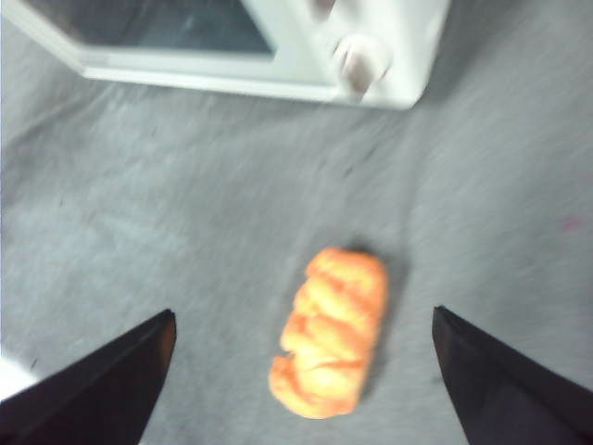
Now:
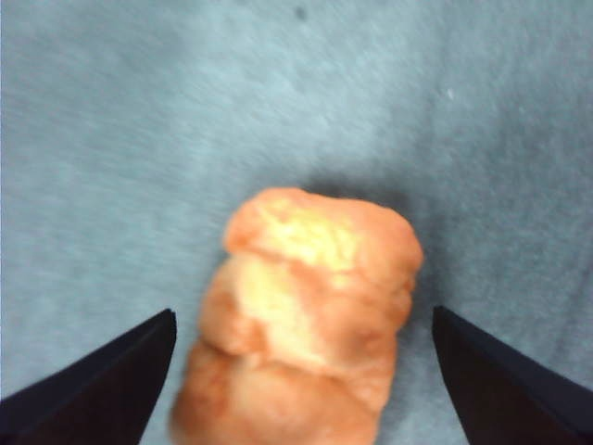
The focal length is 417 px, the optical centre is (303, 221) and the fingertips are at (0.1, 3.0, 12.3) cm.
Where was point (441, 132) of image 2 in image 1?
[412, 226]
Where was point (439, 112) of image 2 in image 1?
[412, 217]
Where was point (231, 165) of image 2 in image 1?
[314, 239]
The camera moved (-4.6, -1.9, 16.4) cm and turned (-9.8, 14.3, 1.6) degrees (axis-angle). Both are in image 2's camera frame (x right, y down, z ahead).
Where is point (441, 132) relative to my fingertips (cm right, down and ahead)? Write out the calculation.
Match in image 1: (412, 226)
Lens distortion: small
With the camera's turn undone = (412, 226) rotated by (9.8, -14.3, -1.6) degrees = (305, 153)
Parallax in x = 305 - 441 = -136 px
Pixels from centre = 305 - 303 = 2 px
Depth = (focal length · move right - pixels from centre · move ahead) / parallax = (417 · (-4.6) - 2 · 16.4) / (-136) = (-1918.2 - 32.8) / (-136) = -1951 / (-136) = 14.3 cm
Right of the camera = (x - centre x) · depth / focal length = (441 - 303) · 14.3 / 417 = 4.7 cm
Down from the camera = (y - centre y) · depth / focal length = (132 - 221) · 14.3 / 417 = -3.1 cm
From the fingertips = (right, down, depth) - fingertips = (4.7, -3.1, 14.3) - (0.1, 3.0, 12.3) = (4.6, -6.1, 2.0) cm
Between the fingers? no
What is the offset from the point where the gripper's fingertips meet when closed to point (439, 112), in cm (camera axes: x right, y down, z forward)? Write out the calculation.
Match in image 1: (412, 217)
Lens distortion: small
With the camera's turn undone = (412, 217) rotated by (9.8, -14.3, -1.6) degrees = (305, 144)
Parallax in x = 305 - 439 = -134 px
Pixels from centre = 305 - 303 = 2 px
Depth = (focal length · move right - pixels from centre · move ahead) / parallax = (417 · (-4.6) - 2 · 16.4) / (-134) = (-1918.2 - 32.8) / (-134) = -1951 / (-134) = 14.6 cm
Right of the camera = (x - centre x) · depth / focal length = (439 - 303) · 14.6 / 417 = 4.8 cm
Down from the camera = (y - centre y) · depth / focal length = (112 - 221) · 14.6 / 417 = -3.8 cm
From the fingertips = (right, down, depth) - fingertips = (4.8, -3.8, 14.6) - (0.1, 3.0, 12.3) = (4.7, -6.8, 2.3) cm
Between the fingers? no
